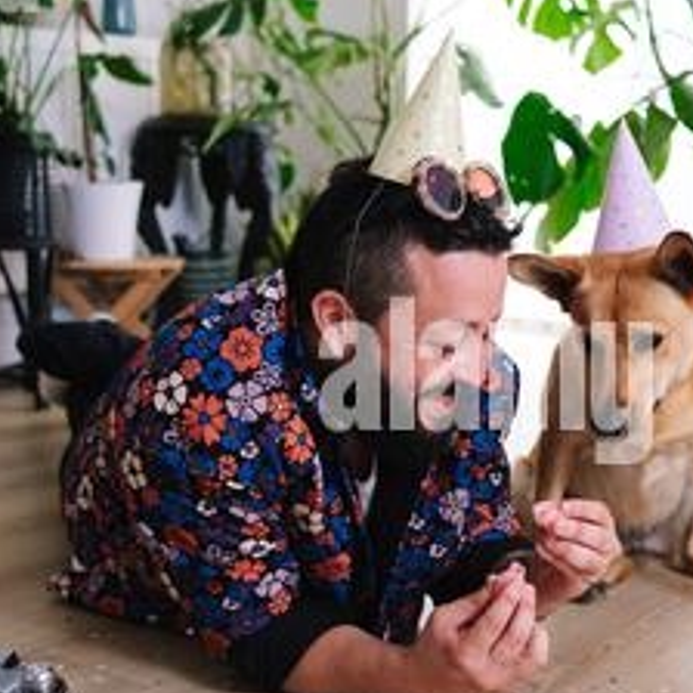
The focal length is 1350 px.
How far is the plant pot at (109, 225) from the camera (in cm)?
331.8
